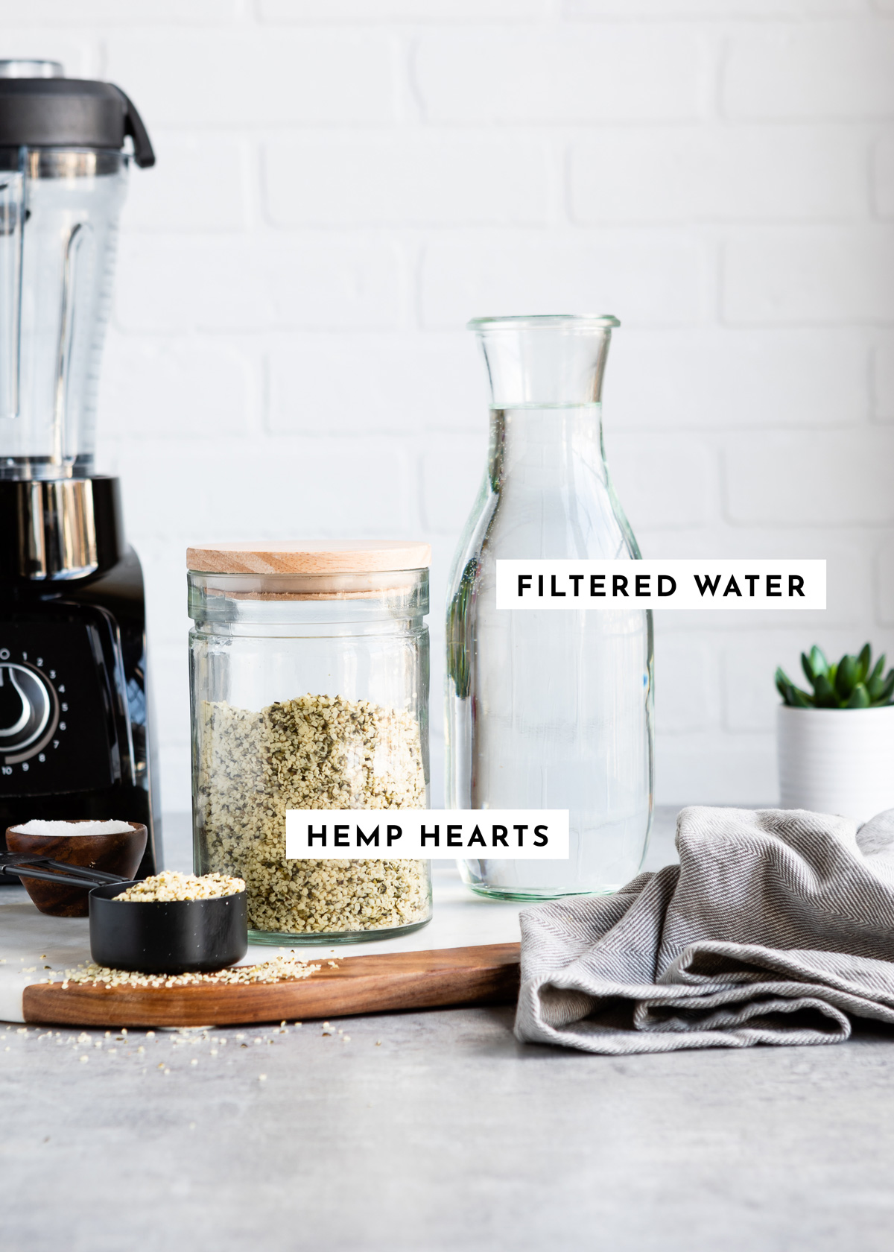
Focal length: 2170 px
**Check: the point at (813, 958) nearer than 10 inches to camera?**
no

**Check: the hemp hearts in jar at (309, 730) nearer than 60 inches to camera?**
yes

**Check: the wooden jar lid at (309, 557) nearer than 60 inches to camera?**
yes

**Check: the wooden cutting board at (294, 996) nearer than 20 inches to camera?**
no

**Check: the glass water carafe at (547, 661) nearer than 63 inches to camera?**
yes

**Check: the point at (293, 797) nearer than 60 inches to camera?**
yes

